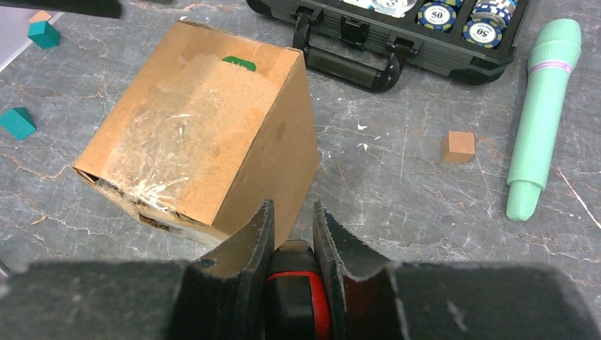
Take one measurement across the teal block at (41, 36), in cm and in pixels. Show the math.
Real span ≈ 3.6 cm
Edge pixels: (35, 43), (52, 26)
Span in the image = √((52 − 35)² + (43 − 26)²) = 24 px
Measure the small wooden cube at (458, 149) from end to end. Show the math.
Real span ≈ 3.2 cm
Edge pixels: (458, 132), (458, 162)
Span in the image = 162 − 132 = 30 px
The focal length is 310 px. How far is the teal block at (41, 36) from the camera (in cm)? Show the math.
Distance = focal length × real span / span in the image = 310 × 3.6 / 24 = 46.5 cm
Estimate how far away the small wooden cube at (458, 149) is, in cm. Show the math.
Distance = focal length × real span / span in the image = 310 × 3.2 / 30 = 33.1 cm
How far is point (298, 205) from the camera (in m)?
0.30
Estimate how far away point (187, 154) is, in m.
0.16
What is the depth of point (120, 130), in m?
0.17
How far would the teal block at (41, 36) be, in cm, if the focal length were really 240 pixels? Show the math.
Distance = focal length × real span / span in the image = 240 × 3.6 / 24 = 36.0 cm
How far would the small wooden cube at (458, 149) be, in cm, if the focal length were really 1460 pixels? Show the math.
Distance = focal length × real span / span in the image = 1460 × 3.2 / 30 = 155.7 cm
